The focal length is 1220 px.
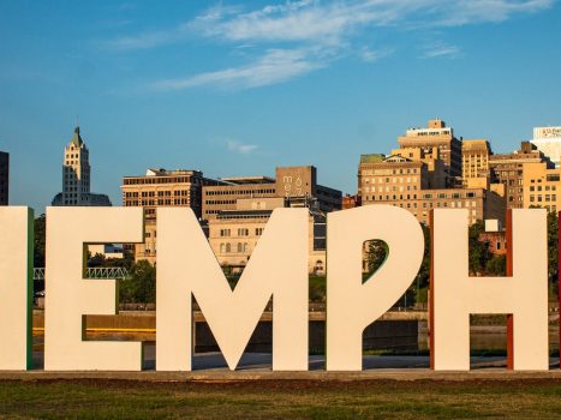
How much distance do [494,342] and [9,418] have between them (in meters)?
46.7

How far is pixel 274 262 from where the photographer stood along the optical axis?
3178cm

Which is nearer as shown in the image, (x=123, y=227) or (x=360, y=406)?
(x=360, y=406)

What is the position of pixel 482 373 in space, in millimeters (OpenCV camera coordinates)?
(5198, 4223, 31422)

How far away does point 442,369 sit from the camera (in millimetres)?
31884

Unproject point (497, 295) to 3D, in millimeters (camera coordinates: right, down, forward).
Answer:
(5667, 2239, 31792)

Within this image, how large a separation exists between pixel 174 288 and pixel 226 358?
2256mm

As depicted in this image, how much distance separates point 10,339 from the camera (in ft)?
106

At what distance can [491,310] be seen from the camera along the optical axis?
31.8 meters

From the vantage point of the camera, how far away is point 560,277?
1273 inches

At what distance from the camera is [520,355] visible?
32.0 meters

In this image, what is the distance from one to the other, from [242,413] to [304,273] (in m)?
7.43

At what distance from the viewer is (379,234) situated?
3201cm

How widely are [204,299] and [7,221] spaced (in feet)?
18.4

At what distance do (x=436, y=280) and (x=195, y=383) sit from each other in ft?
22.3

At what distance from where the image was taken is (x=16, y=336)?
32.2 m

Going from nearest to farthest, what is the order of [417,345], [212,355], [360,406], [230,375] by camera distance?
[360,406] → [230,375] → [212,355] → [417,345]

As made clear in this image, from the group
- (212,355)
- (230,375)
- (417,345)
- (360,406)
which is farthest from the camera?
(417,345)

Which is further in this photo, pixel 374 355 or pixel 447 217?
pixel 374 355

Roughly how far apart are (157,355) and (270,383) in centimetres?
344

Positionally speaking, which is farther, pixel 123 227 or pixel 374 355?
pixel 374 355

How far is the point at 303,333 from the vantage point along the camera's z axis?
3192cm

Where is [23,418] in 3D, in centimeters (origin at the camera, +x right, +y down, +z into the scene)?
(-511, 414, 2435)
